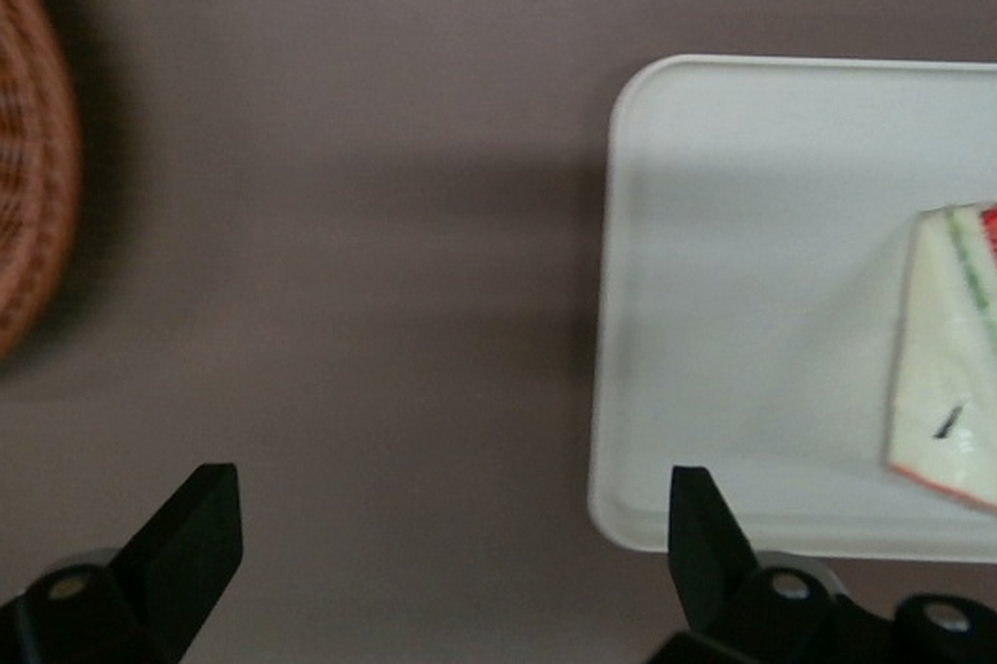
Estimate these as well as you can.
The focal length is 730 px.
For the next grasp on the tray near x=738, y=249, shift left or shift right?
Right.
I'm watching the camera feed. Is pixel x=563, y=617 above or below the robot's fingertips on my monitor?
Below.
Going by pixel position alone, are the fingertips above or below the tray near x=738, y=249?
Below.
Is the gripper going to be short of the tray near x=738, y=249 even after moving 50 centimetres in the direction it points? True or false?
False.
